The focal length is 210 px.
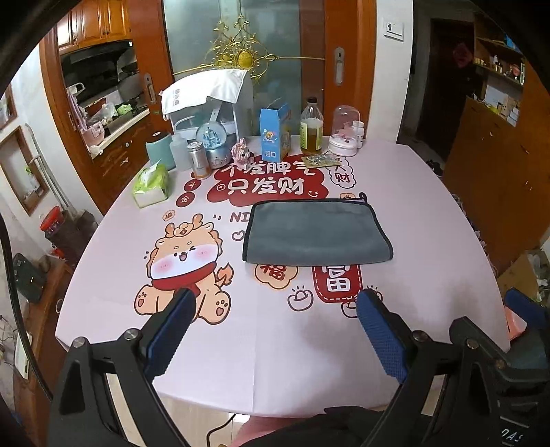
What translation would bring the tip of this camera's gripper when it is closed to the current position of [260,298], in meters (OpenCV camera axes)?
(-0.023, 0.081, 0.229)

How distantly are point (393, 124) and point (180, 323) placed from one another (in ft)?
3.230

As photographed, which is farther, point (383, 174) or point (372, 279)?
point (383, 174)

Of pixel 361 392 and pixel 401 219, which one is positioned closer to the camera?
pixel 361 392

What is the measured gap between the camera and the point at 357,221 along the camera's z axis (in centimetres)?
44.9

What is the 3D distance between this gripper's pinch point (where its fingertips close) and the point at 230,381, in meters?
0.245

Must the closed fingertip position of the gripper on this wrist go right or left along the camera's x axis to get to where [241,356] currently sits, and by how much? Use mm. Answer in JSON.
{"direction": "left", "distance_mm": 50}

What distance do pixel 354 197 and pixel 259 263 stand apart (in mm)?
313

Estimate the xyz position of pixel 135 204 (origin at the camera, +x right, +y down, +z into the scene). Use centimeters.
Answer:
(-43.4, -9.0, 56.2)

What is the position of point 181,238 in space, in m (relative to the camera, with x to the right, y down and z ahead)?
(-0.215, 0.012, 0.462)

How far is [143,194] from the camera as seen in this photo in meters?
0.517

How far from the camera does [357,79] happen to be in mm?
602

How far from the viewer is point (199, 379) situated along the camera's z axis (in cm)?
26.4

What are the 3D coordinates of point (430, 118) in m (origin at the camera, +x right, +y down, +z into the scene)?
(2.309, -1.679, 2.115)

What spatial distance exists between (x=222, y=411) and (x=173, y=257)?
327mm

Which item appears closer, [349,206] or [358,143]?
[349,206]

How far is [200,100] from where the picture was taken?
1.777 feet

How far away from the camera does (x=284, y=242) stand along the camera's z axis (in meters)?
0.415

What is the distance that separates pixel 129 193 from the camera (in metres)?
0.608

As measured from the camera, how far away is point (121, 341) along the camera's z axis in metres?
0.061

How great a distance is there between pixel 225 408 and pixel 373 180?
26.02 inches

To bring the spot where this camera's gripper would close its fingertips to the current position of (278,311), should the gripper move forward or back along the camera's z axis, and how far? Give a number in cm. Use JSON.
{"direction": "forward", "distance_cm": 21.2}

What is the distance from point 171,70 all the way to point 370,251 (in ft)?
3.093

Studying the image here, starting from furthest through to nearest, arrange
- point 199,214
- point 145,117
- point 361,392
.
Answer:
point 145,117 > point 199,214 > point 361,392

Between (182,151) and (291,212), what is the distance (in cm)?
42.3

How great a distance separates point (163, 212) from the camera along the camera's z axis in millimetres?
526

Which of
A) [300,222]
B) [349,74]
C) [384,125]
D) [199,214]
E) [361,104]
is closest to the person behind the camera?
[300,222]
